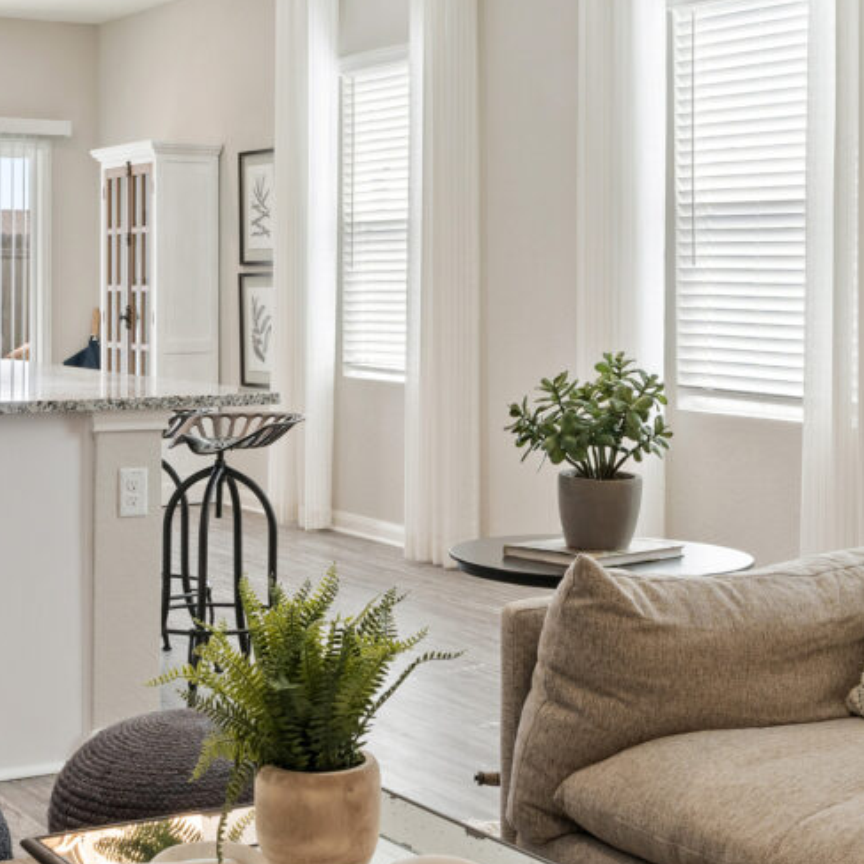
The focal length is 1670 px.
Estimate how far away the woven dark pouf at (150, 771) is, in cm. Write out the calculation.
Edges: (49, 796), (231, 769)
Actual size ≈ 29.4 cm
Size in pixels = sqrt((231 - 49)^2 + (796 - 769)^2) = 184 px
Depth = focal length * actual size / size in pixels = 1670 * 29.4 / 184 = 266.8 cm
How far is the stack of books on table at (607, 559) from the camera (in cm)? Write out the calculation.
Edges: (503, 556), (684, 553)
Actual size ≈ 35.4 cm
Size in pixels = sqrt((684 - 503)^2 + (556 - 553)^2) = 181 px
Depth = focal length * actual size / size in pixels = 1670 * 35.4 / 181 = 326.6 cm
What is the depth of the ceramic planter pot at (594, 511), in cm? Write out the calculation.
Edges: (558, 509), (640, 509)
Actual size ≈ 16.0 cm
Size in pixels = 640 - 558 = 82 px
Depth = focal length * actual size / size in pixels = 1670 * 16.0 / 82 = 325.9 cm
